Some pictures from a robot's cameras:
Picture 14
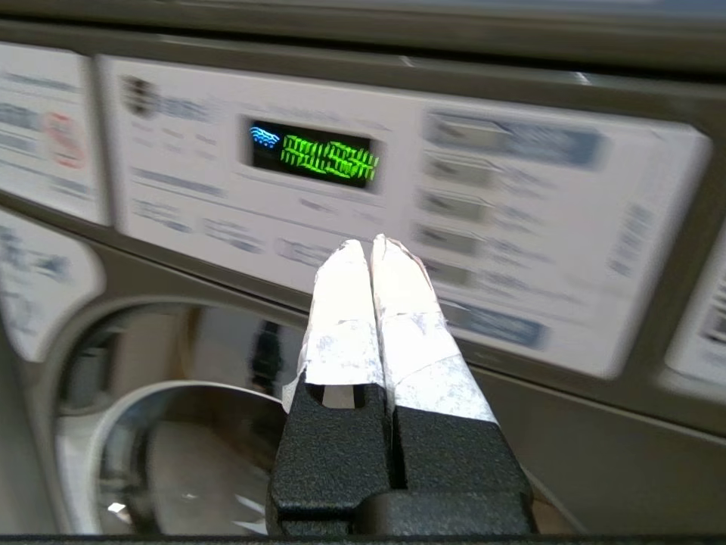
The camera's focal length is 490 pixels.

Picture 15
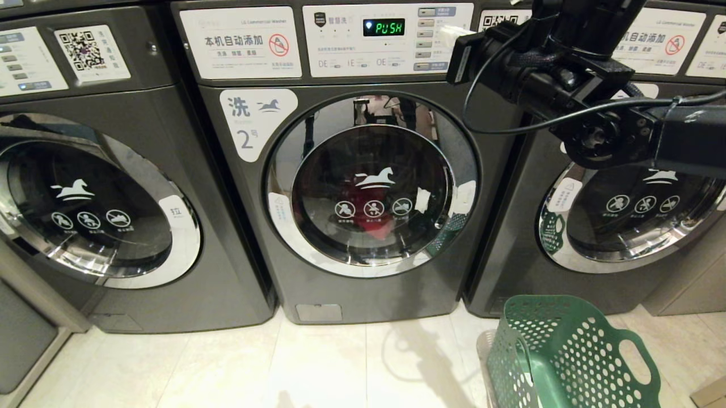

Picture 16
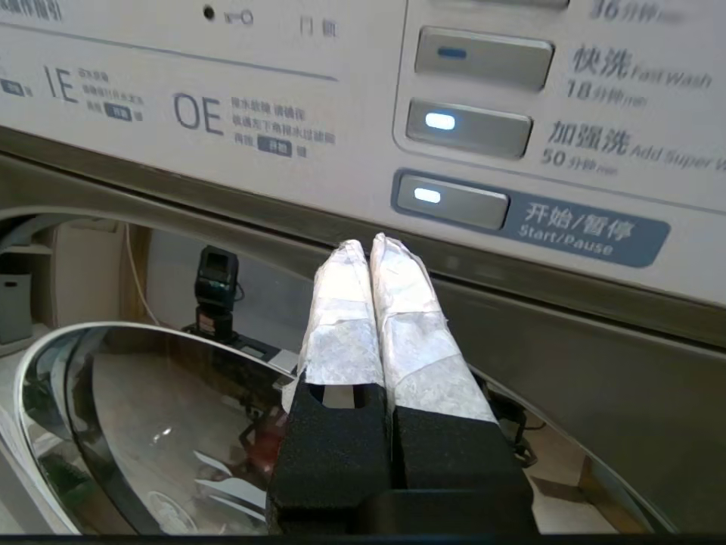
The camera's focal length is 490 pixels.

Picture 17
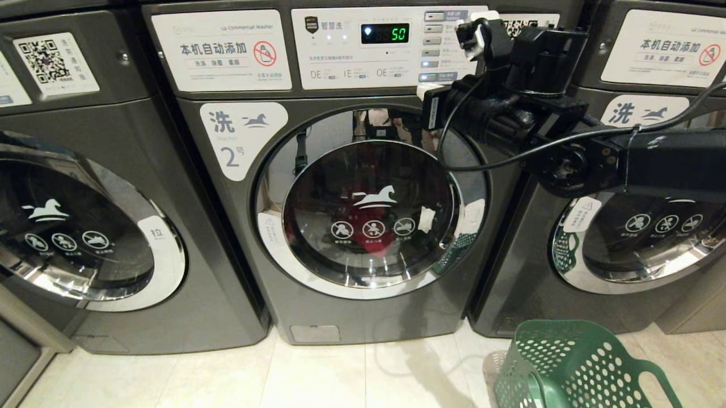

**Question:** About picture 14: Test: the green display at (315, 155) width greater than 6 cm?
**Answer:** nope

